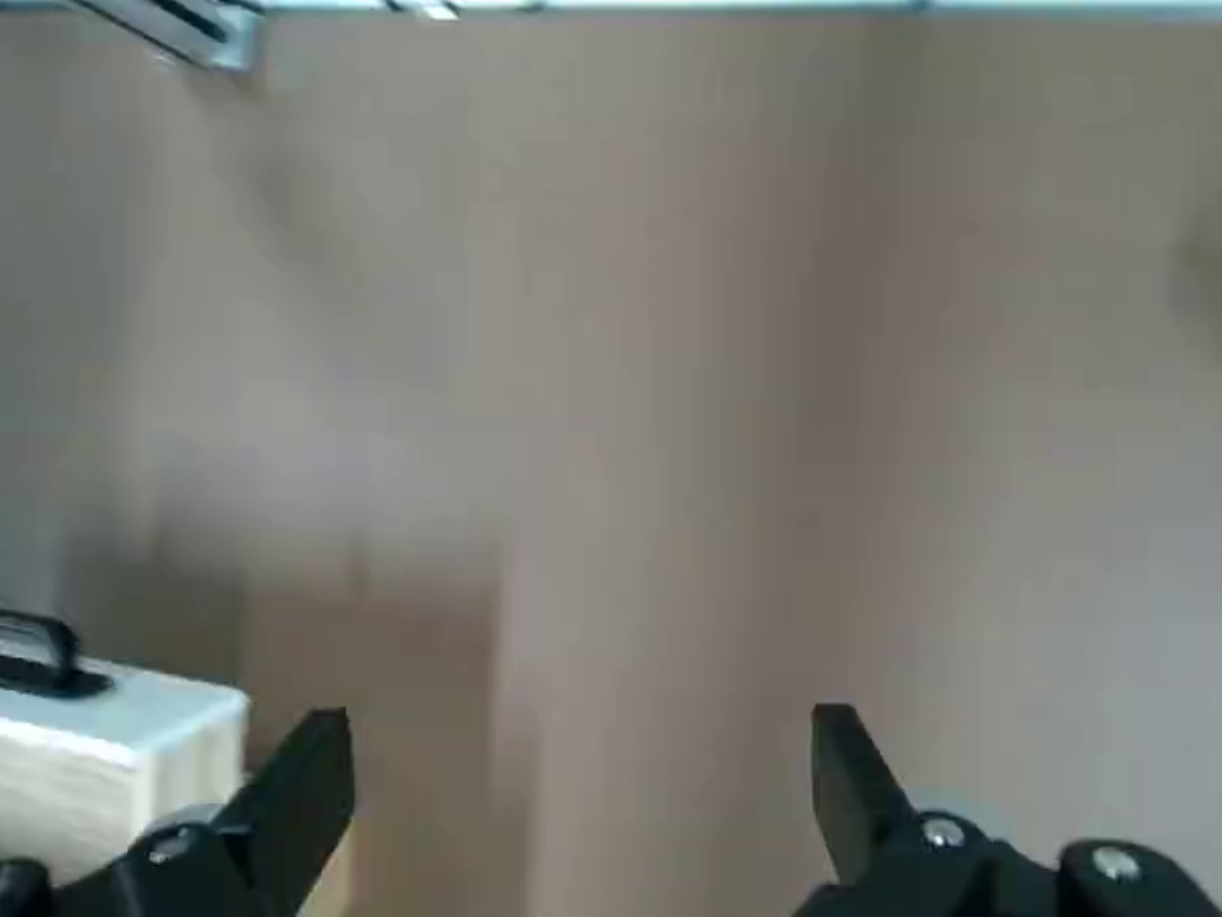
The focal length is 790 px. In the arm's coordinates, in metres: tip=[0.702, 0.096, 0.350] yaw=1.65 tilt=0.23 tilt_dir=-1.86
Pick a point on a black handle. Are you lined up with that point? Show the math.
Black handle: pixel (55, 679)
Where the gripper would land: (740, 503)
Offset right in the picture ≈ -0.356 m
Offset up in the picture ≈ -0.084 m
Picture right, in the arm's axes = (cos(yaw), sin(yaw)) = (cos(1.65), sin(1.65)) = (-0.079, 0.997)
Picture up, in the arm's axes = (-sin(yaw), cos(yaw)) = (-0.997, -0.079)
Move = offset right * picture right + offset up * picture up = -0.356 * (-0.079, 0.997) + (-0.084) * (-0.997, -0.079) = (0.112, -0.348) m
New position = tip + move = (0.702, 0.096) + (0.112, -0.348) = (0.814, -0.252) m
Distance to move = sqrt(0.112^2 + (-0.348)^2) = 0.366 m
Lined up (within 0.02 m)? 0.366 >= 0.02, so no
